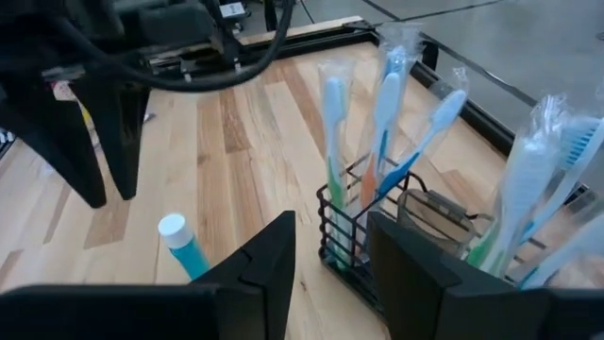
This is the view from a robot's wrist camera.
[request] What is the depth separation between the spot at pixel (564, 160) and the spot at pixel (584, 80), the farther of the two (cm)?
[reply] 191
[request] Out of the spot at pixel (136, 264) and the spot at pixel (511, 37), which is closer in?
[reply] spot at pixel (136, 264)
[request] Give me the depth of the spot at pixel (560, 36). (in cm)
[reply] 258
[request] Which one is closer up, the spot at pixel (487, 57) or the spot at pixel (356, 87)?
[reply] spot at pixel (356, 87)
